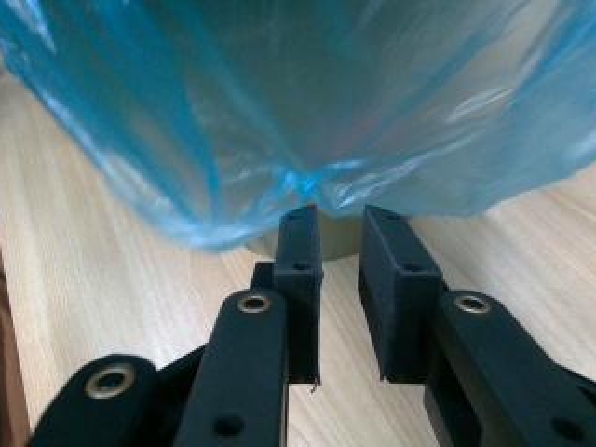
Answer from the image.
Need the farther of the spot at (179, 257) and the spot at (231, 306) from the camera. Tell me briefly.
Farther: the spot at (179, 257)
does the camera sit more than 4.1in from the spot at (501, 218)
Yes
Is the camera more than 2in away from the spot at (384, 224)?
Yes
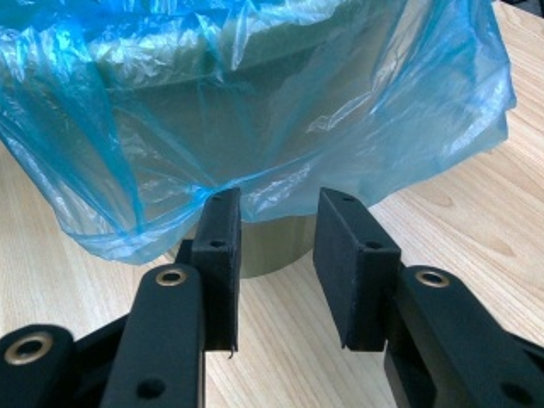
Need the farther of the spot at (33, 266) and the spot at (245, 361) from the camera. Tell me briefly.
Farther: the spot at (33, 266)
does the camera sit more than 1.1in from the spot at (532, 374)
Yes
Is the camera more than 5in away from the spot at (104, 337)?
No
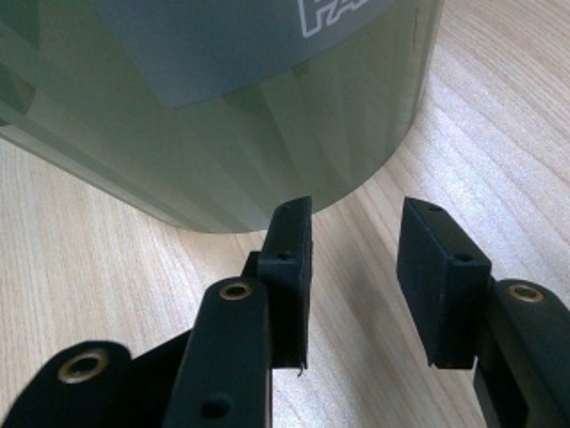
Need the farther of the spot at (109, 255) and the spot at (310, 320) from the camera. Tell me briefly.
Farther: the spot at (109, 255)
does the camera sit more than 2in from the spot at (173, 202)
Yes
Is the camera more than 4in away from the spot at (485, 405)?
No
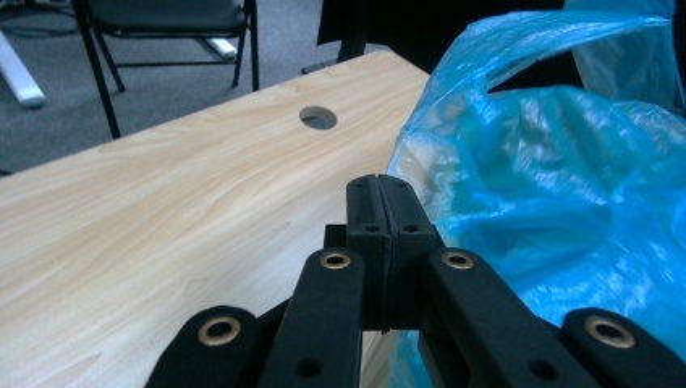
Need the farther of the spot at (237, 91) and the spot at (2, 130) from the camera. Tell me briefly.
Farther: the spot at (237, 91)
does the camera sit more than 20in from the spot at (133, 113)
Yes
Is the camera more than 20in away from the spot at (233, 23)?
Yes
